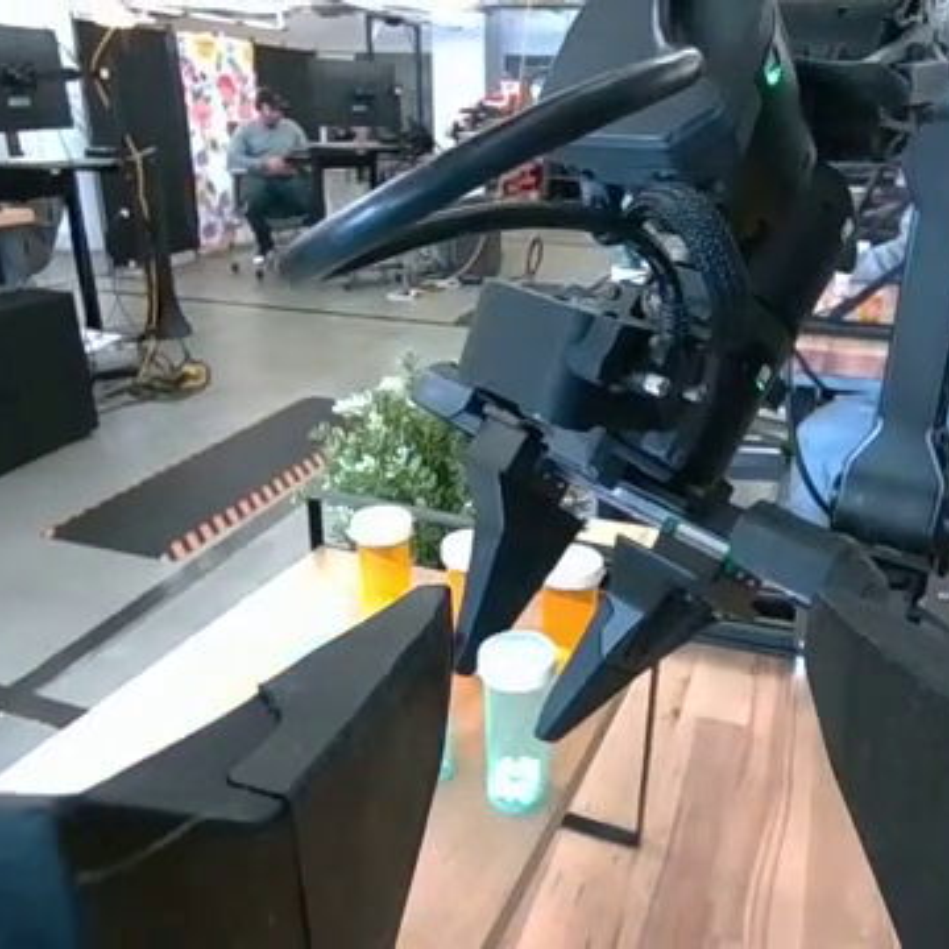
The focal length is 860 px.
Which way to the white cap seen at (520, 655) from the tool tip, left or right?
left
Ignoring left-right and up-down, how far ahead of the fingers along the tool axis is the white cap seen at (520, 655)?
about 6.3 in
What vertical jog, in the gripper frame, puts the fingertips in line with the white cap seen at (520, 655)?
down by 4.0 in
